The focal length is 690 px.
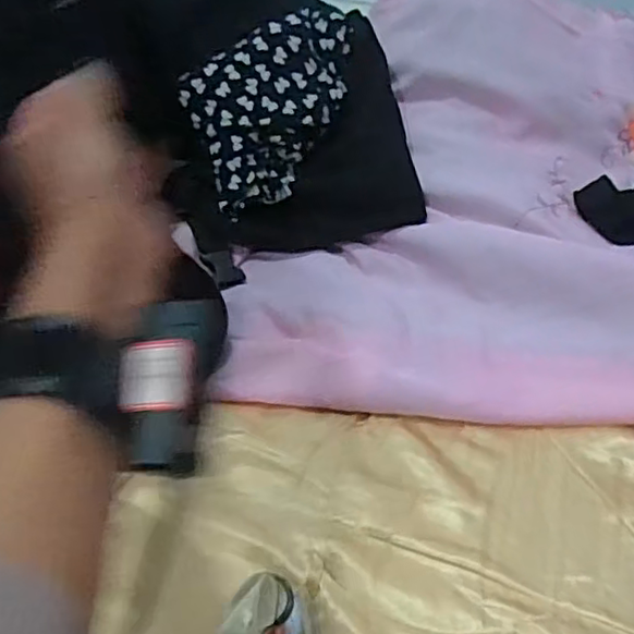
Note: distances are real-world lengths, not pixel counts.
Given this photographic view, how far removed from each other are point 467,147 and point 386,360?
324 mm

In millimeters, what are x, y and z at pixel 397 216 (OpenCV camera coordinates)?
(92, -115, 794)

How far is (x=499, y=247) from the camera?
0.757 meters

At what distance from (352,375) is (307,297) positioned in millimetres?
123

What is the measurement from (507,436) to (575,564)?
0.421 ft

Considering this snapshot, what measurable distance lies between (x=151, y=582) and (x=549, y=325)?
1.413 feet

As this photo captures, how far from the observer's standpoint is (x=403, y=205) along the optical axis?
794mm

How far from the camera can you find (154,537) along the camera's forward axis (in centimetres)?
51.0

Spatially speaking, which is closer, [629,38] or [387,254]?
[387,254]

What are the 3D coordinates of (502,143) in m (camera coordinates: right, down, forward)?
(0.224, -0.209, 0.838)

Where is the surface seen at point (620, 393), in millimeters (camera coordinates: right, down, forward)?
(277, 70, 624)

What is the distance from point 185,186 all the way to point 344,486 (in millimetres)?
394

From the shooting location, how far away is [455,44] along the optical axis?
0.835m

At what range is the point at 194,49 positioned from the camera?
3.110 ft

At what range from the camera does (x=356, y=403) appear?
62.6 centimetres

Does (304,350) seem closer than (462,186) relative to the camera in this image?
Yes

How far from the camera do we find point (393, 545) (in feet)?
1.704

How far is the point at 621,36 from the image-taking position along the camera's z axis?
3.166ft

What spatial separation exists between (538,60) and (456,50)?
0.109 m

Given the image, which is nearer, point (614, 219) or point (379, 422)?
point (379, 422)

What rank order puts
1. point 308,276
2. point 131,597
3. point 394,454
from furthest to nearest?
1. point 308,276
2. point 394,454
3. point 131,597

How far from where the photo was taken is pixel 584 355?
25.37 inches

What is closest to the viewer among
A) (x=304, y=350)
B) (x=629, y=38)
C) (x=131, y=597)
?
(x=131, y=597)
